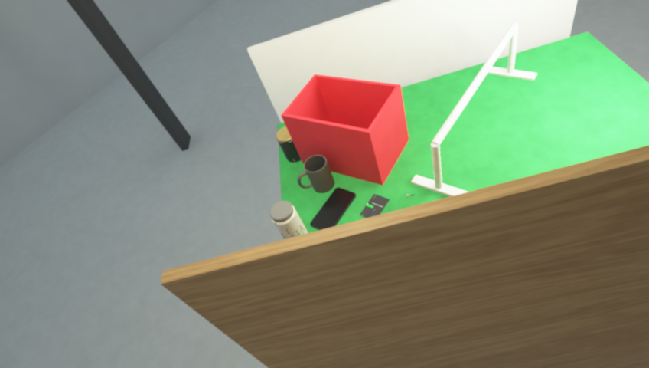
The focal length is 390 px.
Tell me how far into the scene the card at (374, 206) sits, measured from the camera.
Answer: 1.15 meters
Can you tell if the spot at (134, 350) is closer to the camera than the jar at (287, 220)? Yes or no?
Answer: no
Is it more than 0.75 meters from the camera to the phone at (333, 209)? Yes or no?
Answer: yes
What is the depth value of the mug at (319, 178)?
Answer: 1.18 meters
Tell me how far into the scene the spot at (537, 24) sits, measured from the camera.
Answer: 1.46 meters
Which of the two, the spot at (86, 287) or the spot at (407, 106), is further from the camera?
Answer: the spot at (86, 287)
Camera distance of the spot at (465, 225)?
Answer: 0.51 meters
